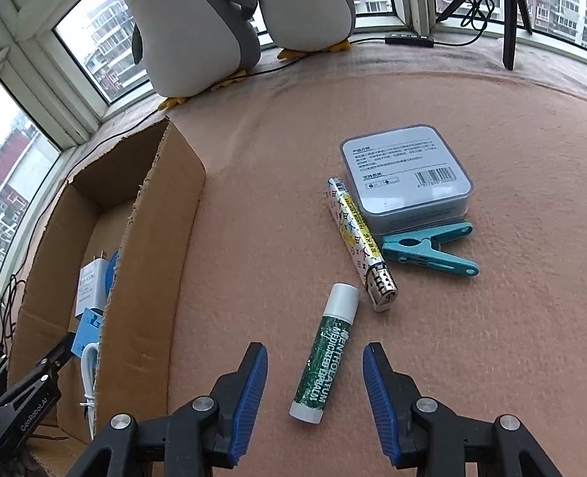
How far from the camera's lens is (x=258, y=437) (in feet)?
0.40

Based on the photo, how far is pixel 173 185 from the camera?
189 millimetres

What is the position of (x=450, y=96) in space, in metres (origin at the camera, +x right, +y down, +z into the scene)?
(0.147, -0.144, 0.222)

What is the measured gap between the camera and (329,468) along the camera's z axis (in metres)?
0.10

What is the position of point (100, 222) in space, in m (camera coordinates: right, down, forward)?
(-0.220, -0.026, 0.271)

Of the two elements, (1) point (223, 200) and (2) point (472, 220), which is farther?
(1) point (223, 200)

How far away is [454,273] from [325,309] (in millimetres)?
73

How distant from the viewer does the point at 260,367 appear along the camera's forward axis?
0.317 ft

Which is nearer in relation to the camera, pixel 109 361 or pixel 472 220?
pixel 109 361

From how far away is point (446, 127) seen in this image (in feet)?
0.65

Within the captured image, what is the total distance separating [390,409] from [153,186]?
0.17 metres

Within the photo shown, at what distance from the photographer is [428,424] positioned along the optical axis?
59 mm

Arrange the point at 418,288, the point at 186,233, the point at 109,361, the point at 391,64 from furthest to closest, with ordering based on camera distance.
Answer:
1. the point at 391,64
2. the point at 186,233
3. the point at 418,288
4. the point at 109,361

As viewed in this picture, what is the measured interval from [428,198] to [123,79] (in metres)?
0.68

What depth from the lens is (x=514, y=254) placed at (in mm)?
130

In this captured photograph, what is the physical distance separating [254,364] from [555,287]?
0.550 ft

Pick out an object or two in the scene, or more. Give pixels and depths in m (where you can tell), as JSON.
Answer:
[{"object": "grey square case", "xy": [405, 173], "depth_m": 0.153}, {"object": "pink mat", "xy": [520, 325], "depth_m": 0.110}, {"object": "lighter", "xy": [358, 242], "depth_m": 0.142}, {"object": "green lip balm", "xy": [323, 355], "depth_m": 0.123}, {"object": "black tripod", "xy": [511, 2]}, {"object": "teal clip", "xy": [428, 251], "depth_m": 0.137}]

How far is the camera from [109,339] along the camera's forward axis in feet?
0.36
